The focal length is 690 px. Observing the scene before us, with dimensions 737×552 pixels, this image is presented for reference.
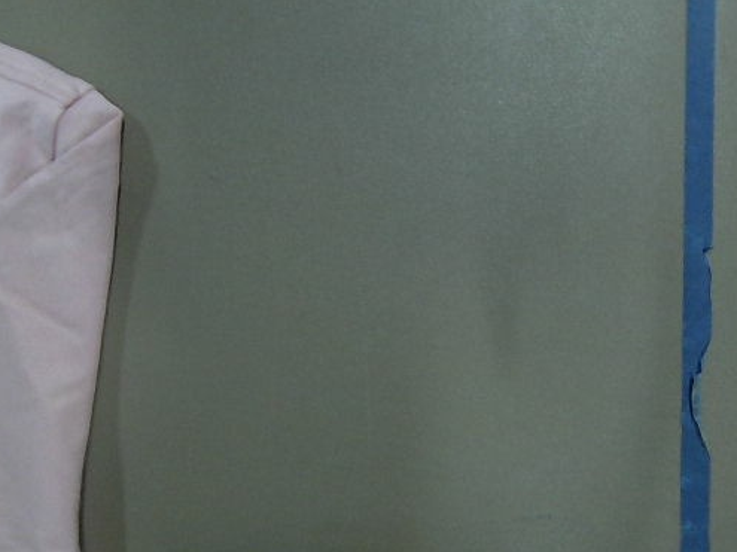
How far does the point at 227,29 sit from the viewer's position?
0.253 meters

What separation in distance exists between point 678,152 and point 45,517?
0.832 ft

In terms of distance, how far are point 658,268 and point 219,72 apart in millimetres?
172

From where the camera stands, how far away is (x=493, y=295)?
0.241m

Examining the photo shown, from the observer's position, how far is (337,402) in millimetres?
244

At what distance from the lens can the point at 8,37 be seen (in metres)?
0.261

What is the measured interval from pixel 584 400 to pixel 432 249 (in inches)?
2.95

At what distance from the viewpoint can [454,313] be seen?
0.242m

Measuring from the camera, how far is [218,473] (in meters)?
0.247

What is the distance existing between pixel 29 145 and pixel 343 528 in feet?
0.585

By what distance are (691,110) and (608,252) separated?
0.190 feet

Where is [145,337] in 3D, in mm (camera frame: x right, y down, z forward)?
(-80, 22, 252)

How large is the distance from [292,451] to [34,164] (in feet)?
0.456

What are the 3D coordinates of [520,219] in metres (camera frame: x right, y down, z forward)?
(0.054, -0.020, 0.242)

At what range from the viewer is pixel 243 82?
0.252 metres

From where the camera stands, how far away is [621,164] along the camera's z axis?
0.239m

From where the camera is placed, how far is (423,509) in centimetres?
24.0

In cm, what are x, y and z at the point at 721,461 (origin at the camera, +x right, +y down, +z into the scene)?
(12.2, 6.4, 23.3)
